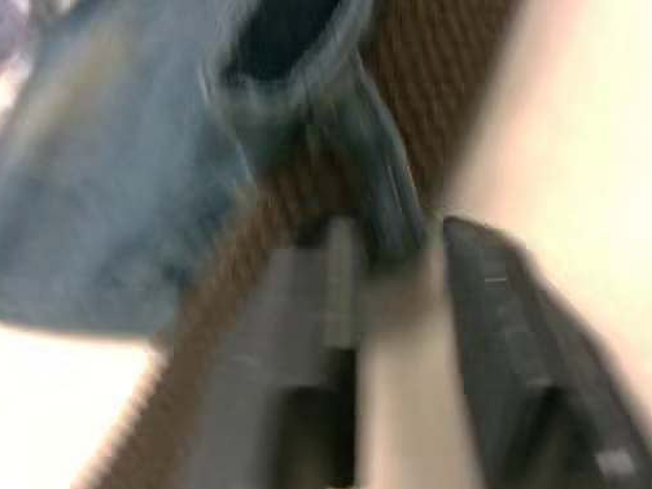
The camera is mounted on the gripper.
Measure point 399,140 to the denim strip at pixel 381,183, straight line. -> About 0.009 metres
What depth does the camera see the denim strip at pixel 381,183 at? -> About 0.096 metres
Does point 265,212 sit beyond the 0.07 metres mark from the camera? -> Yes
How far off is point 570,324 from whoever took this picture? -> About 0.065 metres
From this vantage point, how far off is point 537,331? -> About 0.063 metres
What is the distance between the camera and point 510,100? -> About 0.125 metres
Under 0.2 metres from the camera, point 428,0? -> Yes
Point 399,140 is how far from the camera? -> About 0.094 metres
